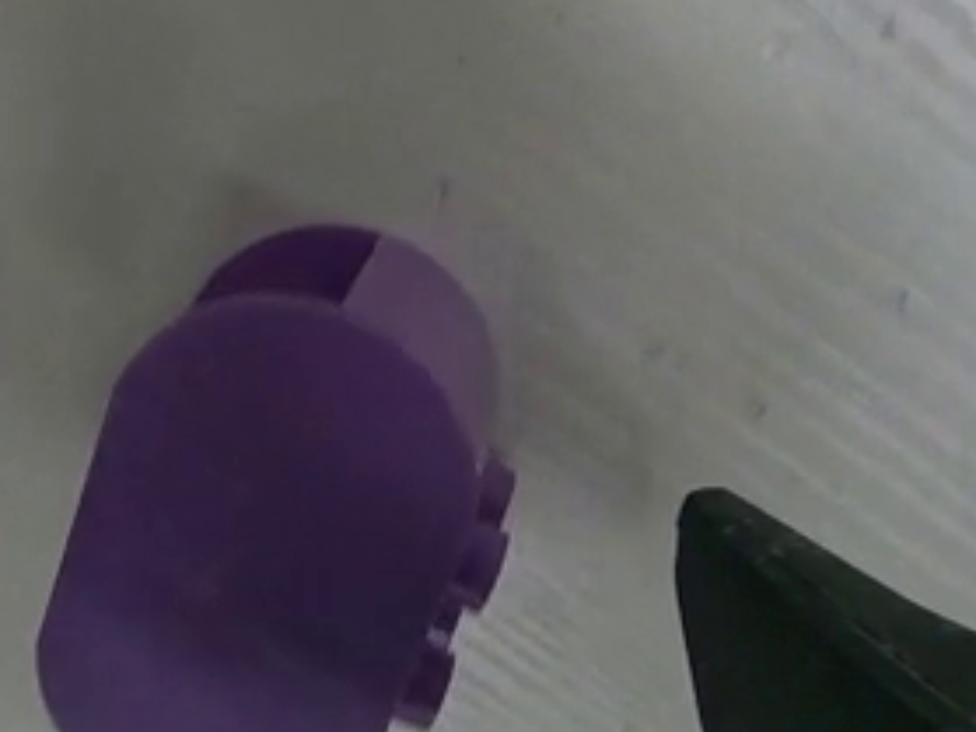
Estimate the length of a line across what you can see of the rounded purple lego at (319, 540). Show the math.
Real size ≈ 4.2 cm
Opposite edges: (89, 470), (487, 592)
Size in the image = √((487 - 89)² + (592 - 470)²) = 416 px
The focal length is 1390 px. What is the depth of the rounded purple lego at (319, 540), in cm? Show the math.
Distance = focal length · real size / size in the image = 1390 · 4.2 / 416 = 14.0 cm
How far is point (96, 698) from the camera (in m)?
0.145
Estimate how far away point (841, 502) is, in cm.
15.9
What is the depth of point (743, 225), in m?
0.151
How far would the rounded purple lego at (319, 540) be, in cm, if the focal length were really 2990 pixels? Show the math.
Distance = focal length · real size / size in the image = 2990 · 4.2 / 416 = 30.2 cm
